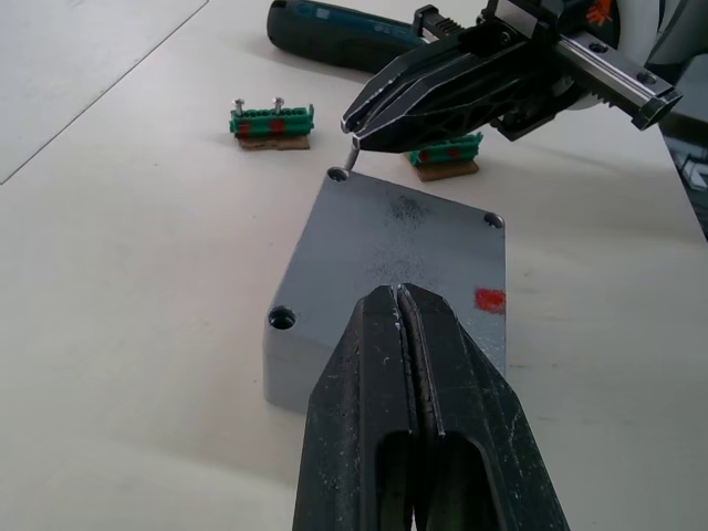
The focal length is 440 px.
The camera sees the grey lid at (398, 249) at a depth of 0.147 m.
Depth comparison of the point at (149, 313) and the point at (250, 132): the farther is the point at (250, 132).
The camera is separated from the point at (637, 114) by 0.139 m.
